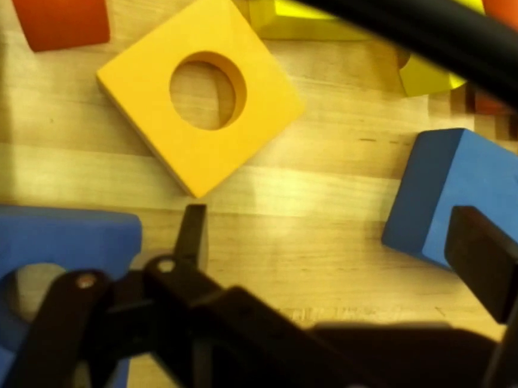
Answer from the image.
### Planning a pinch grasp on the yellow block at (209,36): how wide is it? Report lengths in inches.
about 3.0 in

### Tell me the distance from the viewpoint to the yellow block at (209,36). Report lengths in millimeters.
about 214 mm

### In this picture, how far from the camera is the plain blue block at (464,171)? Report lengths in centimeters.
about 24.6 cm

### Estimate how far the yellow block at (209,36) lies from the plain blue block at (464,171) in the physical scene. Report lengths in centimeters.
about 15.8 cm

